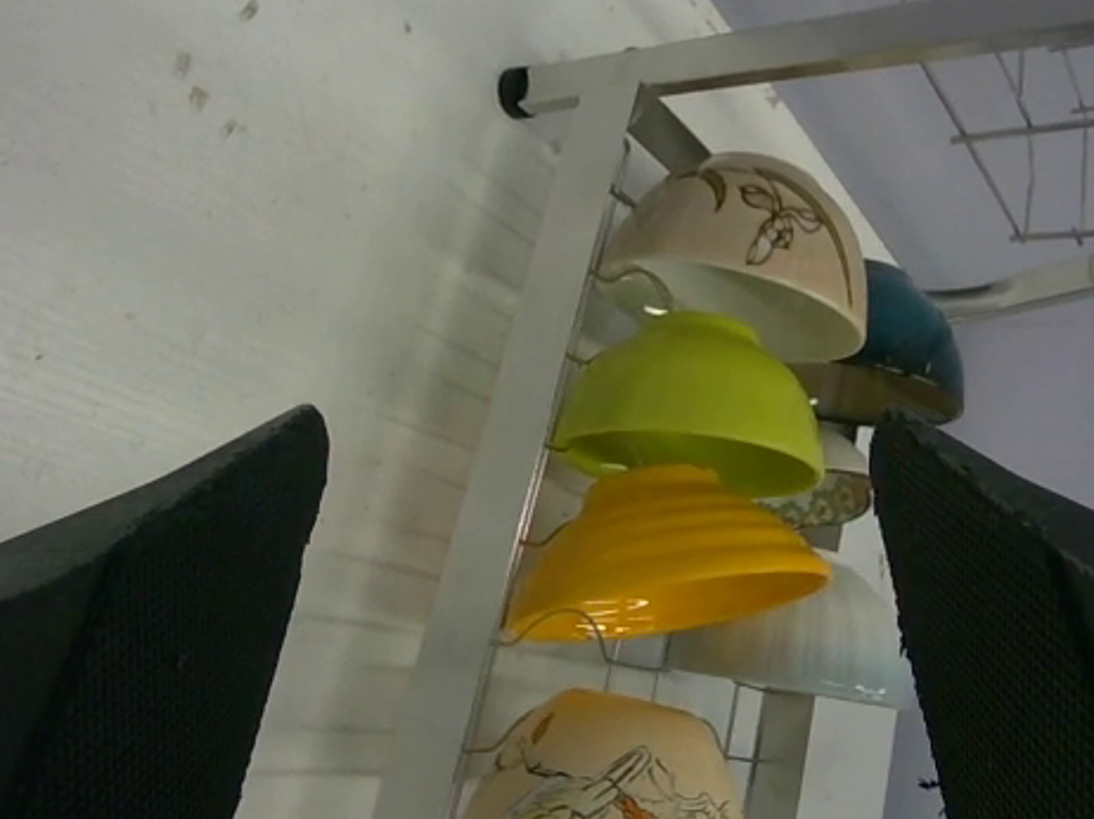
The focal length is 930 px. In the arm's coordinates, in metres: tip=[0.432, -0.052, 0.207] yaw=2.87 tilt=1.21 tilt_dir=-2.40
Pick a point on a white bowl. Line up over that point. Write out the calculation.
White bowl: at (829, 645)
Going straight down, the gripper lands at: (44, 427)
Error right in the picture ≈ 0.253 m
Error up in the picture ≈ -0.098 m
Picture right, in the arm's axes = (cos(yaw), sin(yaw)) = (cos(2.87), sin(2.87)) = (-0.963, 0.268)
Picture up, in the arm's axes = (-sin(yaw), cos(yaw)) = (-0.268, -0.963)
Move = error right × picture right + error up × picture up = 0.253 × (-0.963, 0.268) + (-0.098) × (-0.268, -0.963) = (-0.217, 0.162) m
Target = tip + move = (0.432, -0.052) + (-0.217, 0.162) = (0.215, 0.110) m
Distance to move = √((-0.217)² + 0.162²) = 0.271 m
Lined up before the move (within 0.02 m)? 0.271 ≥ 0.02, so no
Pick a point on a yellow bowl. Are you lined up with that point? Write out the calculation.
Yellow bowl: at (661, 555)
Going straight down, the gripper lands at: (44, 427)
Error right in the picture ≈ 0.147 m
Error up in the picture ≈ -0.045 m
Picture right, in the arm's axes = (cos(yaw), sin(yaw)) = (cos(2.87), sin(2.87)) = (-0.963, 0.268)
Picture up, in the arm's axes = (-sin(yaw), cos(yaw)) = (-0.268, -0.963)
Move = error right × picture right + error up × picture up = 0.147 × (-0.963, 0.268) + (-0.045) × (-0.268, -0.963) = (-0.130, 0.083) m
Target = tip + move = (0.432, -0.052) + (-0.130, 0.083) = (0.302, 0.031) m
Distance to move = √((-0.130)² + 0.083²) = 0.154 m
Lined up (within 0.02 m)? 0.154 ≥ 0.02, so no
